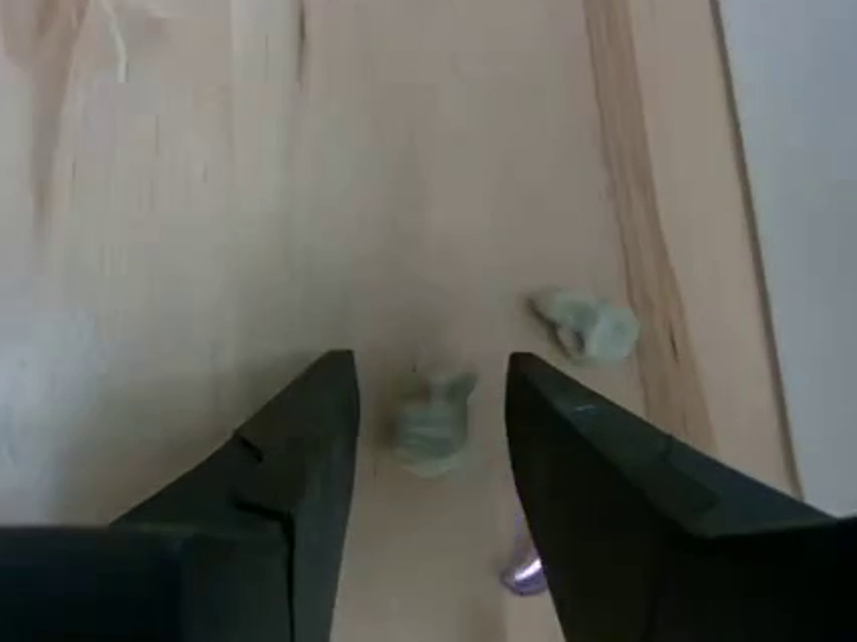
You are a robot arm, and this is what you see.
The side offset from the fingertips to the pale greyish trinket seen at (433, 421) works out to 0.2 cm left.
